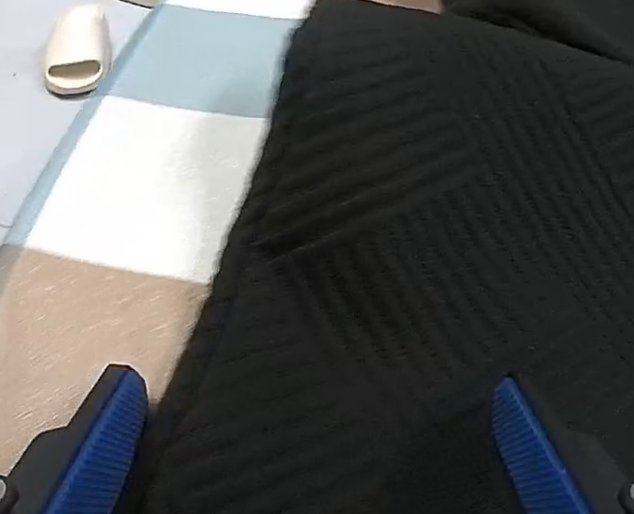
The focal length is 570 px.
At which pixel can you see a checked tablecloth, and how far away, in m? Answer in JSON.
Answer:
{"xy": [168, 162], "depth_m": 0.180}

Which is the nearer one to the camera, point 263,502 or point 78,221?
point 263,502

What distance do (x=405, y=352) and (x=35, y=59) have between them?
1.098 metres

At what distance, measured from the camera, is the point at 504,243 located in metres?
0.145

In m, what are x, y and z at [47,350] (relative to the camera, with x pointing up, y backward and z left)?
(-0.024, -0.135, 0.068)

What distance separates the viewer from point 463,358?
129mm

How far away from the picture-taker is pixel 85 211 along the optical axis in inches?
6.46

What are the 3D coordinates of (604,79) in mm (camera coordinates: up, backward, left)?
(58, -171, -96)

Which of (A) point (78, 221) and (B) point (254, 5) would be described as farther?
(B) point (254, 5)

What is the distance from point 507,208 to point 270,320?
0.070m

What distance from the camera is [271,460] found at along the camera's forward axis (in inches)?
4.43

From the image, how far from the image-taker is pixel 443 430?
0.120m

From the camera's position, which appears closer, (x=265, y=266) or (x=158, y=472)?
(x=158, y=472)

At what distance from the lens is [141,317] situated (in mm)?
145

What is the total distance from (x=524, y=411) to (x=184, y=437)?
0.067 metres

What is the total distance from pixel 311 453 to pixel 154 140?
118mm

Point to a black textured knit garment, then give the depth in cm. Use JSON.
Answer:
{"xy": [569, 197], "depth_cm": 15.4}

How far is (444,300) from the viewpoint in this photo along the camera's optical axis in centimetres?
13.6

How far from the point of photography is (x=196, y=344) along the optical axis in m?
0.127
